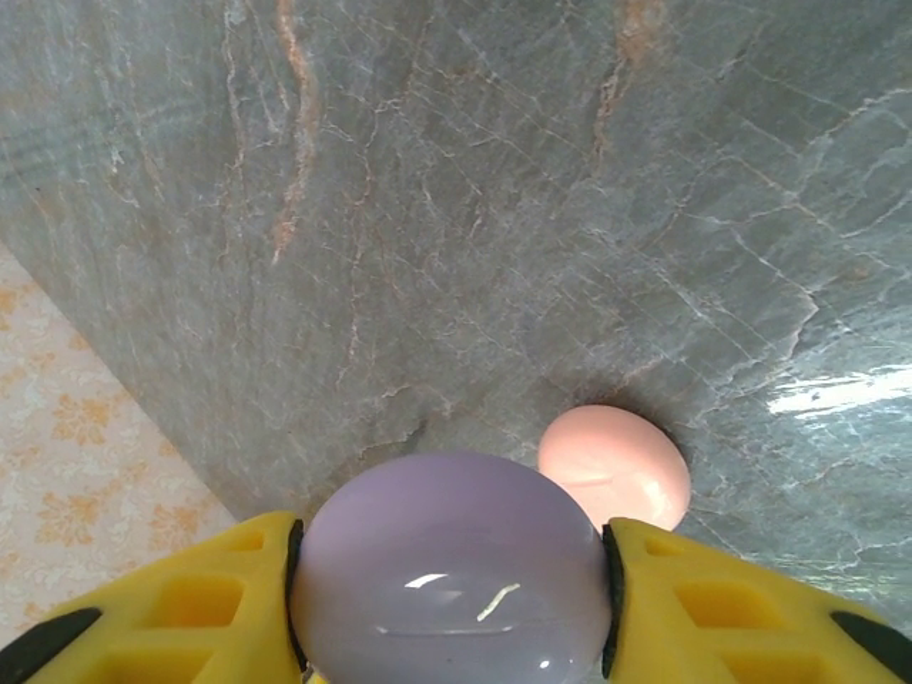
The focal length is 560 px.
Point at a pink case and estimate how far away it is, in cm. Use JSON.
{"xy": [616, 465], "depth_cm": 16.6}
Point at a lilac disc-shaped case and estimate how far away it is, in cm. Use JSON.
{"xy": [451, 550], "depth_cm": 6.9}
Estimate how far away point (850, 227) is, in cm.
11.6
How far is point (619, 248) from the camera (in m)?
0.15
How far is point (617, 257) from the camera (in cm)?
15.1
